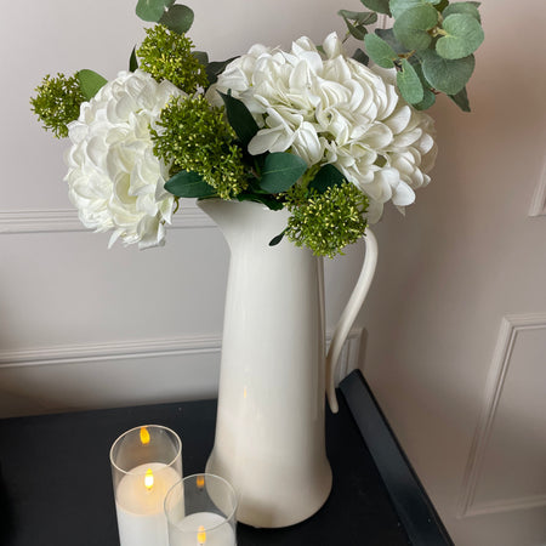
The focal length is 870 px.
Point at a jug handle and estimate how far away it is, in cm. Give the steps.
Location: (348, 317)
Edge pixels: (331, 409), (373, 234)
Span in pixels = sqrt((373 - 331)^2 + (409 - 234)^2) = 180 px
Actual span: about 18.1 cm
Depth = focal length * actual span / span in pixels = 870 * 18.1 / 180 = 87.5 cm
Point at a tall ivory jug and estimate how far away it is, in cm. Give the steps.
Location: (274, 367)
Edge pixels: (274, 211), (277, 524)
Span in pixels = sqrt((277 - 274)^2 + (524 - 211)^2) = 313 px
Actual span: about 30.6 cm
Depth = focal length * actual span / span in pixels = 870 * 30.6 / 313 = 85.1 cm
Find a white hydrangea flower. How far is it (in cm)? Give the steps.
Location: (335, 118)
Edge pixels: (235, 60), (427, 176)
Span in pixels = sqrt((427 - 235)^2 + (176 - 60)^2) = 224 px
Actual span: about 18.3 cm
Depth = focal length * actual span / span in pixels = 870 * 18.3 / 224 = 71.1 cm
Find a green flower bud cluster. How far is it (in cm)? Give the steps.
Location: (200, 144)
Edge pixels: (166, 106), (242, 189)
Span in pixels = sqrt((242 - 166)^2 + (189 - 106)^2) = 113 px
Actual span: about 8.7 cm
Depth = focal length * actual span / span in pixels = 870 * 8.7 / 113 = 67.0 cm
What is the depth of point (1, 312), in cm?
104.9
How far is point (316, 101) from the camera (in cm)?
69.5
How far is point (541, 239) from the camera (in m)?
1.18
